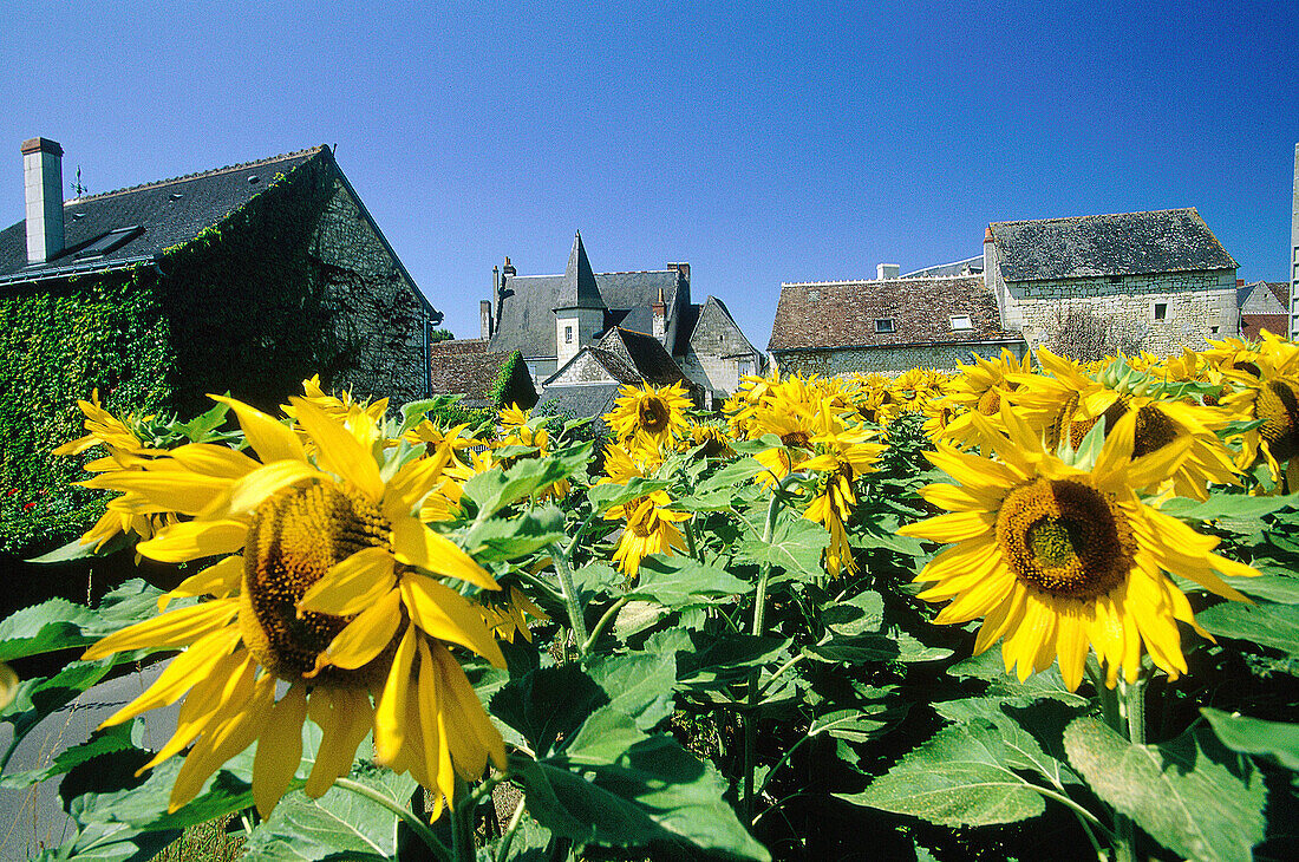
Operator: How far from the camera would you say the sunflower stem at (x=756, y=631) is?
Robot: around 1.33 meters
